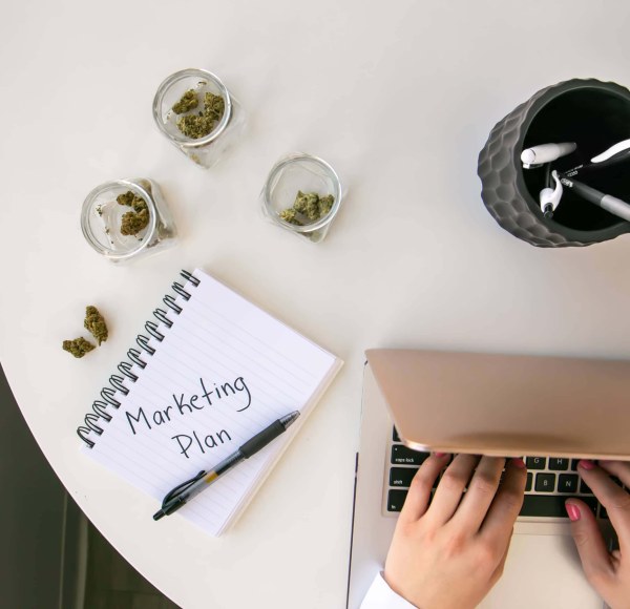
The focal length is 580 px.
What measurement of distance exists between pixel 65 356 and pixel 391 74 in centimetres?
49

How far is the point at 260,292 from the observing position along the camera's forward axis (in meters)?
0.66

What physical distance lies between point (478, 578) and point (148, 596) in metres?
0.77

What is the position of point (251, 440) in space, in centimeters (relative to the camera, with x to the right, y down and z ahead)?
(-7, 15, 64)

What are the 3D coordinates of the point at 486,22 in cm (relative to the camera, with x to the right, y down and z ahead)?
(19, -31, 63)

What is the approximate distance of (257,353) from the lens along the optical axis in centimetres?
66

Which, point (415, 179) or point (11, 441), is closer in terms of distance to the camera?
point (415, 179)

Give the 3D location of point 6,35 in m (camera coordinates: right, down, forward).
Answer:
(-0.34, -0.30, 0.64)

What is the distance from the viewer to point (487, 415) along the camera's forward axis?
51cm

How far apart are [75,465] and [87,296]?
0.20 m

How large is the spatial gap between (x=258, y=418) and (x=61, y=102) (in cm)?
42

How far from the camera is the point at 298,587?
0.67 meters

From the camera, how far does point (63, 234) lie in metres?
0.66

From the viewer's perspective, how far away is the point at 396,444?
637mm

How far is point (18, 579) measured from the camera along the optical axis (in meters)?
1.01

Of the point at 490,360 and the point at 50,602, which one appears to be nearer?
the point at 490,360

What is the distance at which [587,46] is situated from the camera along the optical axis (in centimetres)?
63

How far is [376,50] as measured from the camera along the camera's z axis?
634 mm

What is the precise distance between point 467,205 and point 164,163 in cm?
35

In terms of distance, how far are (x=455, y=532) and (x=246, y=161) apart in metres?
0.47

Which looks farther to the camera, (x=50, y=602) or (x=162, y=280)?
(x=50, y=602)
